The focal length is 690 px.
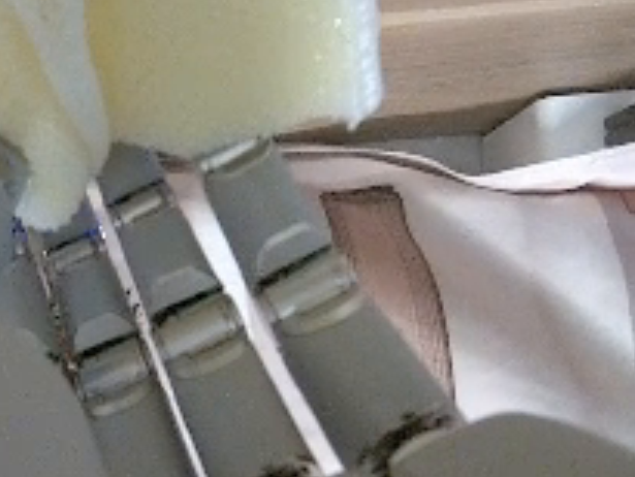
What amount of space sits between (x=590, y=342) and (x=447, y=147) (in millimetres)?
144

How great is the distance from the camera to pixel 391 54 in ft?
1.245

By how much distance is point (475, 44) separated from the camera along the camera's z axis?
1.267 feet

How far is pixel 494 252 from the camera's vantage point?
0.461 m

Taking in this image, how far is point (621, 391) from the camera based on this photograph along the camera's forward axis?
442 mm

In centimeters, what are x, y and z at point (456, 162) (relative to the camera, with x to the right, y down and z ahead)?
(8.1, -4.2, 52.0)

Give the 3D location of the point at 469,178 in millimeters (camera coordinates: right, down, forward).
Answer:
(79, -29, 465)

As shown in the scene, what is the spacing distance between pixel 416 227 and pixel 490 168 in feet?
0.261

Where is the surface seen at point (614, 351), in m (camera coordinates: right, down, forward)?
(0.151, 0.061, 0.451)

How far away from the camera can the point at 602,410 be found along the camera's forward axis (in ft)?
1.420

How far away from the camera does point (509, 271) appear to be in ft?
1.502

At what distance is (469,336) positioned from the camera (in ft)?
1.411

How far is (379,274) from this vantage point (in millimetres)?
435

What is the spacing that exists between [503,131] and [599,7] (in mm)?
135

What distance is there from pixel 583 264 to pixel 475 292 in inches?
2.41

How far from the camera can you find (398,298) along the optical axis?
43.1 cm
